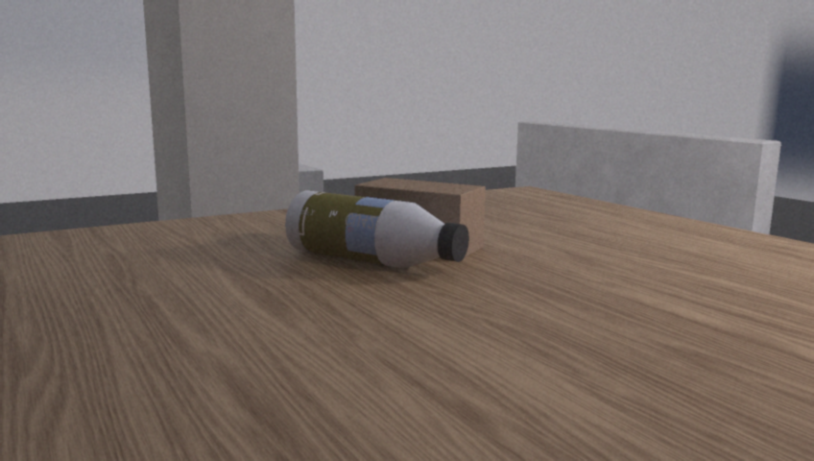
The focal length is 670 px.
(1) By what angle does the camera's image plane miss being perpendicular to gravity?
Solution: 77°
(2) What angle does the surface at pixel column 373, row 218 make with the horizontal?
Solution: 54°
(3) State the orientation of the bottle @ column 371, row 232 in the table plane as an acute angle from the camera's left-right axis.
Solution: 31°
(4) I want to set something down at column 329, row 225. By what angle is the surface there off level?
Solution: 77°
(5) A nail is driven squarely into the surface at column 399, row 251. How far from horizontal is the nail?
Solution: 16°
